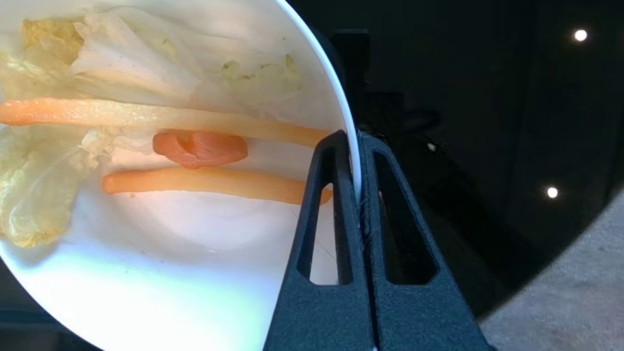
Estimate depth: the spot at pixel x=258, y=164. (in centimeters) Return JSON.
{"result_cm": 16.0}
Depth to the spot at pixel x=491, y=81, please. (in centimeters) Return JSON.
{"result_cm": 23.1}
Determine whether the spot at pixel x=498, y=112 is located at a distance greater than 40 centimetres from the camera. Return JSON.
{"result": false}
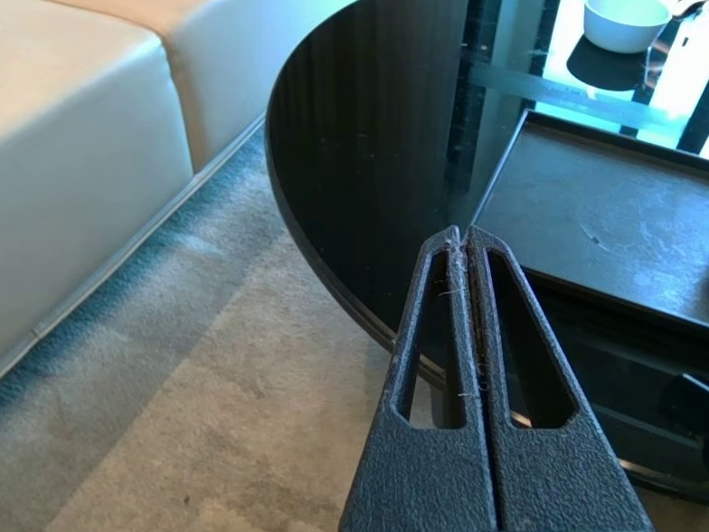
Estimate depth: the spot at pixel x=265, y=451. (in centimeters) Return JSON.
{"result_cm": 86.2}
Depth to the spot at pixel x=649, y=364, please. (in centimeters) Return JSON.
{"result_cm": 43.4}
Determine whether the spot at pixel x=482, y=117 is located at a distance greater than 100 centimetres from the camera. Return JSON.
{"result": false}
